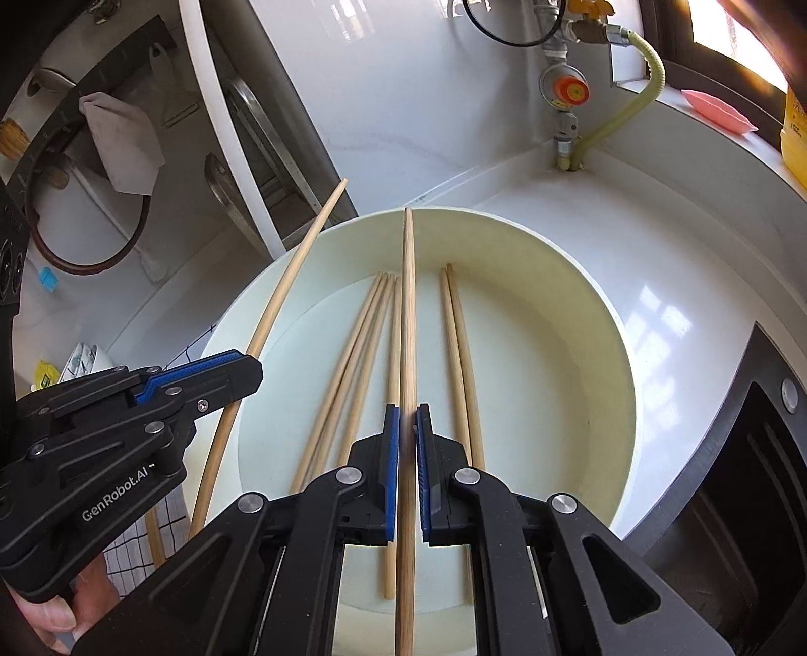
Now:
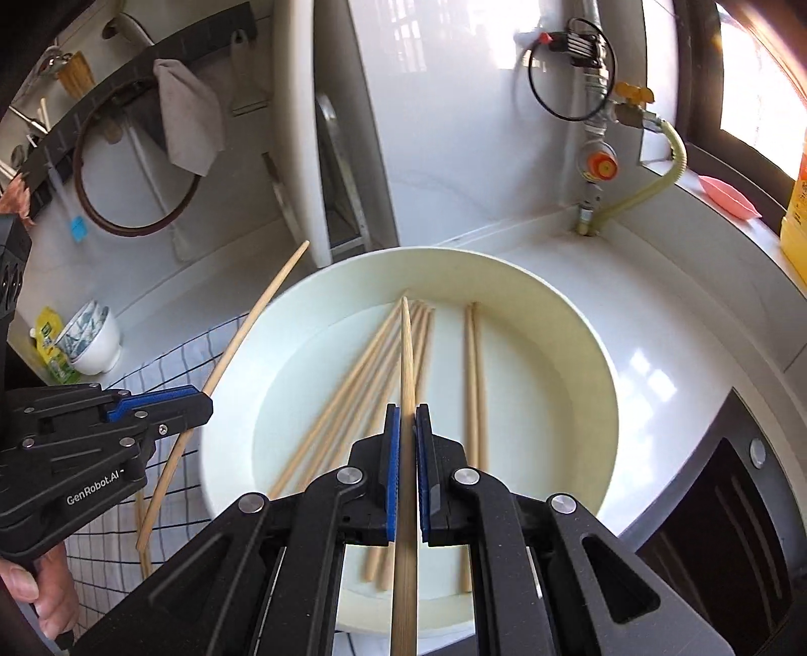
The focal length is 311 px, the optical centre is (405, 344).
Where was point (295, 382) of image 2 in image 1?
[271, 387]
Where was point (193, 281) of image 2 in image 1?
[171, 298]
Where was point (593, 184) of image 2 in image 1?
[566, 112]
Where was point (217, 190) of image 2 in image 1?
[169, 204]
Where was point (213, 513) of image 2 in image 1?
hidden
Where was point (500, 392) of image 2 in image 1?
[491, 364]
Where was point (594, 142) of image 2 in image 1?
[557, 66]
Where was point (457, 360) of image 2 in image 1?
[437, 334]
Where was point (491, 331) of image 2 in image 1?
[472, 294]
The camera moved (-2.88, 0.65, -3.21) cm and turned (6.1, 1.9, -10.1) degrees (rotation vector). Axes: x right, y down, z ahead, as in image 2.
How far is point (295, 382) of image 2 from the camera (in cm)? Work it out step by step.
In image 1: (271, 387)
Lens distortion: too large to triangulate
Depth ≈ 26.5 cm
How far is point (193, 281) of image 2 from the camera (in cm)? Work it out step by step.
In image 1: (171, 298)
Lens distortion: too large to triangulate
Depth ≈ 45.7 cm
